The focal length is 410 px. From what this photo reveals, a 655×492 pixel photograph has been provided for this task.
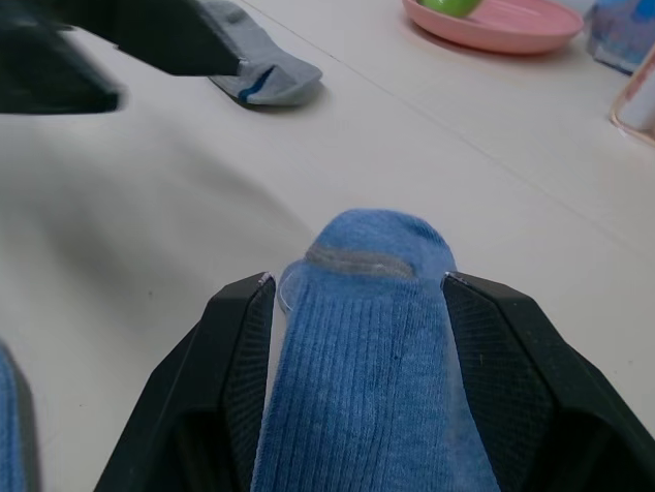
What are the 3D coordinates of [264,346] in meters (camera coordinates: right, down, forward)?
(-0.015, 0.024, 0.097)

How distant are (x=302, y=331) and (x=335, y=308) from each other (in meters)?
0.01

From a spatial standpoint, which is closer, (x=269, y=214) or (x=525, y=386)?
(x=525, y=386)

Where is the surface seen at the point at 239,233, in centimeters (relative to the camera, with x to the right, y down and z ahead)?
(-4.1, -0.6, 18.8)

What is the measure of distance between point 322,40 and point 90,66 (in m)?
0.33

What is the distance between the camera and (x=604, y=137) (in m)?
0.31

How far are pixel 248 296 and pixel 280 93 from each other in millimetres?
220

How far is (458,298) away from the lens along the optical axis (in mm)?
97

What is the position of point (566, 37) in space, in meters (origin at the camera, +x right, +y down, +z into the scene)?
(0.232, -0.202, 0.385)

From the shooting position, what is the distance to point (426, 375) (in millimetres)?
122

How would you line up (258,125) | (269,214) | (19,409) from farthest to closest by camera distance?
(258,125)
(269,214)
(19,409)

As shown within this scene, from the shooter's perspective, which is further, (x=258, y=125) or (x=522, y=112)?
(x=522, y=112)

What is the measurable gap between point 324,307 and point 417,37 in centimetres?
36.2

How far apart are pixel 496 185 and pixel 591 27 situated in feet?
1.07

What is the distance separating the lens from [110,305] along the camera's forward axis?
0.15 m

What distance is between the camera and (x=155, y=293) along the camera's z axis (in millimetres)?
159

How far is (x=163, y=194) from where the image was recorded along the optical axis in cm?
20.0

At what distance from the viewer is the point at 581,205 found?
0.783 feet

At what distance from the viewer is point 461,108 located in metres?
0.31

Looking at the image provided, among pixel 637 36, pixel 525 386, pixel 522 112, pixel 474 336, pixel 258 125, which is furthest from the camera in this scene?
pixel 637 36

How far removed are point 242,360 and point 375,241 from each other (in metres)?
0.10

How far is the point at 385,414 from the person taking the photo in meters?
0.12
